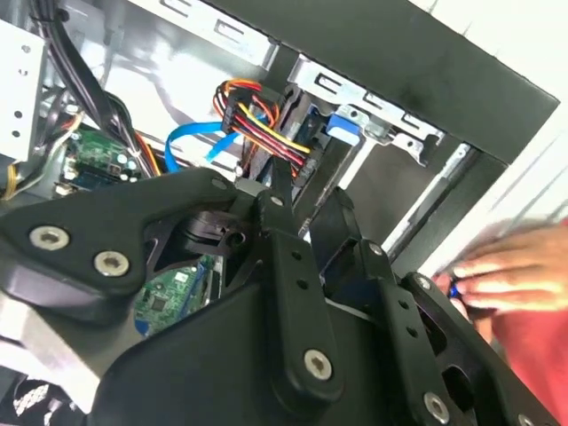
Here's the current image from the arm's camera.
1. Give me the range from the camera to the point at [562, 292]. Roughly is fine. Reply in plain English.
It's 375 millimetres away.
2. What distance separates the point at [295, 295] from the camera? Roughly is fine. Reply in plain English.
Its depth is about 79 millimetres.
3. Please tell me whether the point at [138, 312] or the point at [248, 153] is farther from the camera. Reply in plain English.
It would be the point at [138, 312].
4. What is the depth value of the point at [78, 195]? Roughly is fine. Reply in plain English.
That's 80 millimetres.
